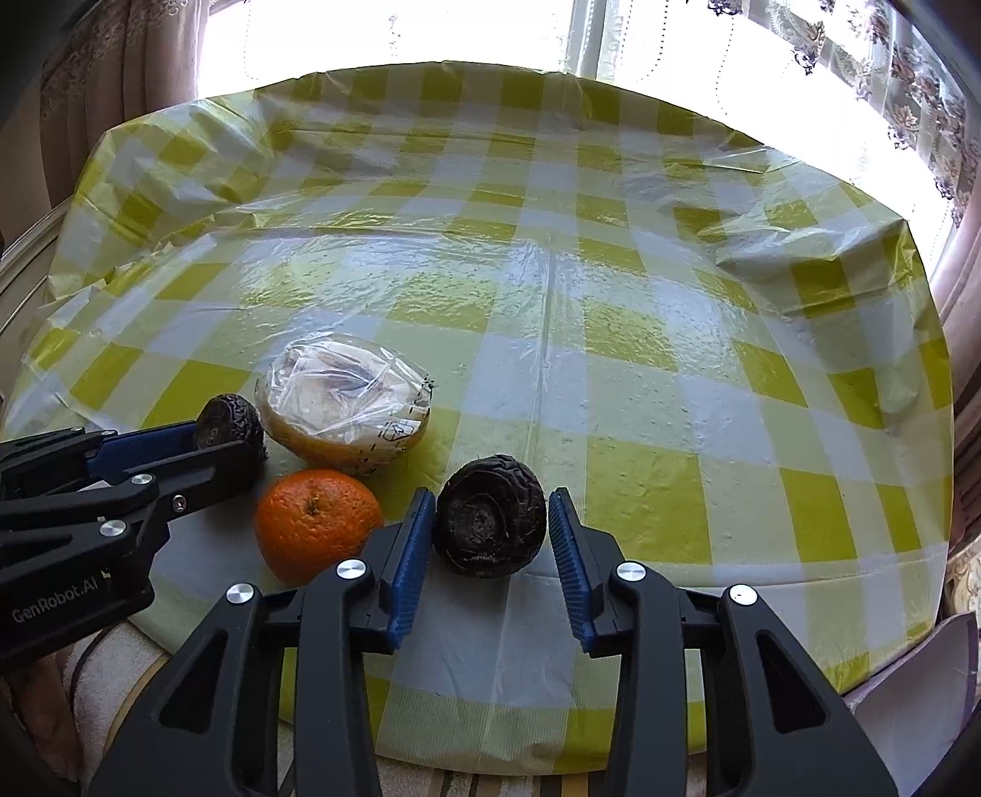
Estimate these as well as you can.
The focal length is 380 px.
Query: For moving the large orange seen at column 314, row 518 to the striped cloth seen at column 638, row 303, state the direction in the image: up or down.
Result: up
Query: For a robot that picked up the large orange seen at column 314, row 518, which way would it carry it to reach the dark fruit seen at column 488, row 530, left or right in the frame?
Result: right
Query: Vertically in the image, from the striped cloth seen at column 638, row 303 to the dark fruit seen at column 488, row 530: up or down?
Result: down
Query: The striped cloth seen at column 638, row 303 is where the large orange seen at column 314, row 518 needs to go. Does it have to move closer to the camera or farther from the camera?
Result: farther
